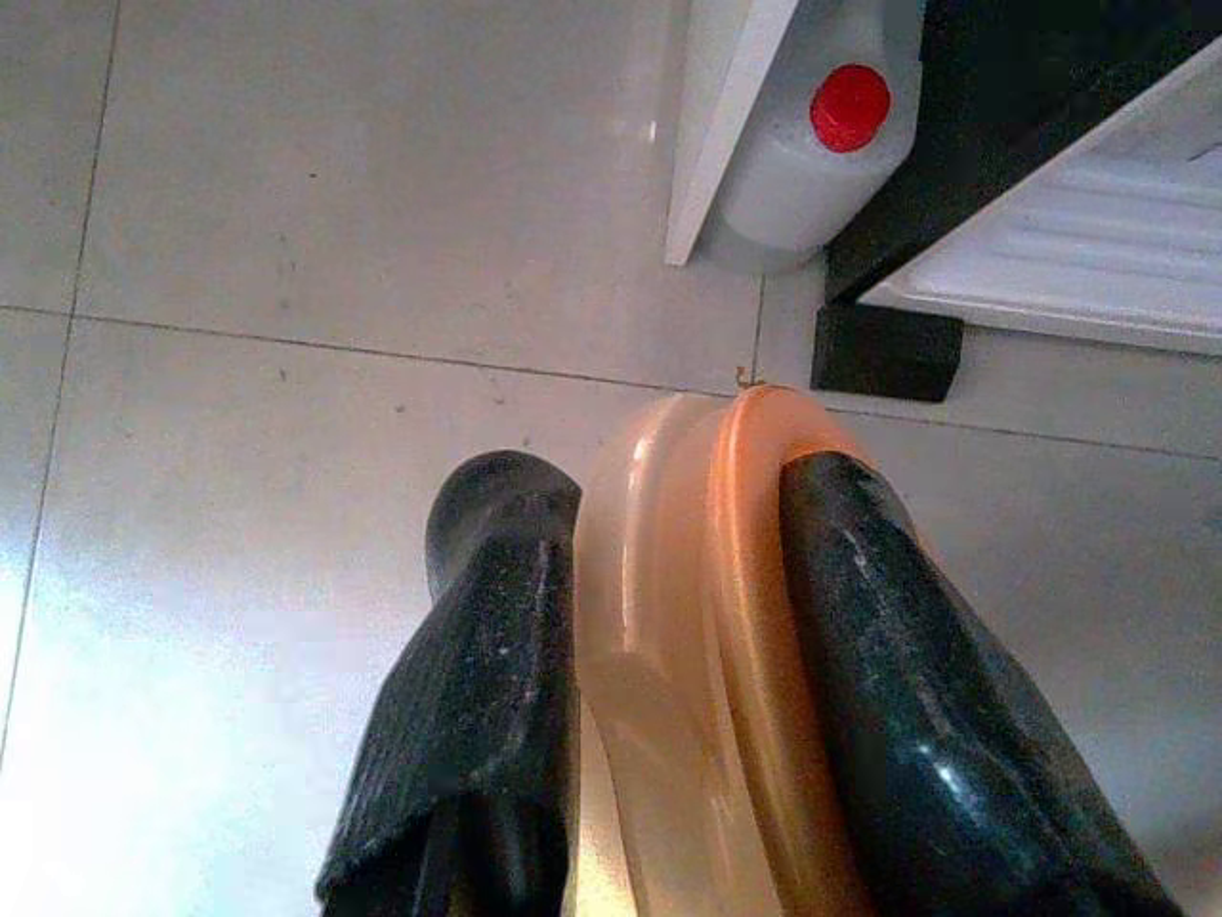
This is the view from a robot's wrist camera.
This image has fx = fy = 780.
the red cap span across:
1.7 in.
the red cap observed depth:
17.9 in.
